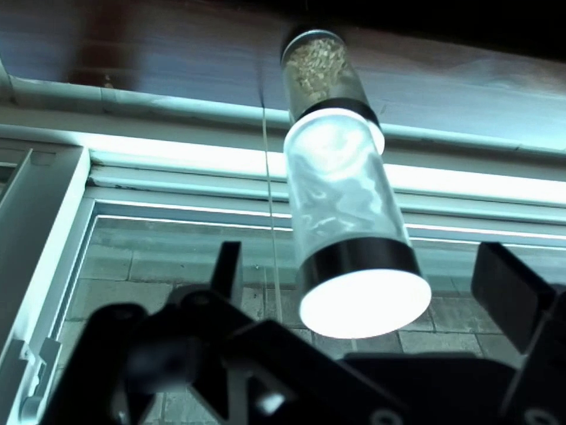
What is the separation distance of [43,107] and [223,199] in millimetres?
166

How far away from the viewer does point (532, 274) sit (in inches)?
5.20

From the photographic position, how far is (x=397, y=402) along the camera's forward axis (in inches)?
2.91

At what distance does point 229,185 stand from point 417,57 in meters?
0.196

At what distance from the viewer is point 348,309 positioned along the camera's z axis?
0.160m

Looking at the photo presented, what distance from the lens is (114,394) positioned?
82 millimetres

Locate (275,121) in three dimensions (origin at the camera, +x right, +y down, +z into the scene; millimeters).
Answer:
(-7, -77, 367)

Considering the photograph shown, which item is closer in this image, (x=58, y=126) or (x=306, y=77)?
(x=306, y=77)

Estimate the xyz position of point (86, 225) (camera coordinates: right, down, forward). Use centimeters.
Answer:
(-15.7, 1.1, 34.4)

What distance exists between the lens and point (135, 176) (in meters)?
0.375

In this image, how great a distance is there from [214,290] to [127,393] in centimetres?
4.1

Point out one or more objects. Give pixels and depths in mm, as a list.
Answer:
- bench [188, 54]: 273 mm

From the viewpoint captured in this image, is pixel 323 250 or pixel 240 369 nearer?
pixel 240 369

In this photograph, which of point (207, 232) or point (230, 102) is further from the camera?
point (207, 232)

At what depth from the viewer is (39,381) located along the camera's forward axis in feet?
0.775

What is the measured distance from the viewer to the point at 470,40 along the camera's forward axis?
28.2 centimetres

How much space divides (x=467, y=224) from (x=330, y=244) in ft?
1.158

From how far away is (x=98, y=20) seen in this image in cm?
25.2
